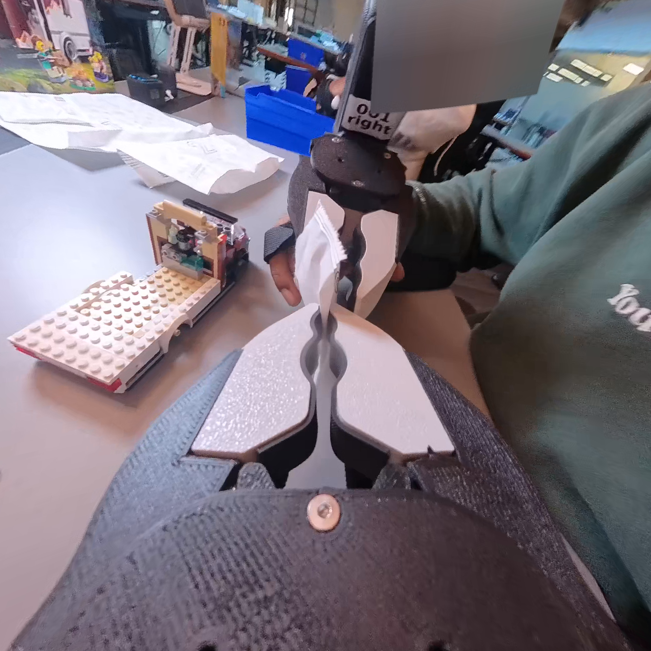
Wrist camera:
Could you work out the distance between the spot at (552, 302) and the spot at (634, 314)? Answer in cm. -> They're about 5.0 cm apart.
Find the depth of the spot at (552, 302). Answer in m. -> It's about 0.228 m away.
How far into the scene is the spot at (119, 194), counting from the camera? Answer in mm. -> Estimated at 322 mm.
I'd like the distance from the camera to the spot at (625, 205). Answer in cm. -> The spot at (625, 205) sits about 20.7 cm away.
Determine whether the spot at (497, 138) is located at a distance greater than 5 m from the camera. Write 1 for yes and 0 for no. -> 0
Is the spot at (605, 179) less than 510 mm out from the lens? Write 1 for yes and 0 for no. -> 1
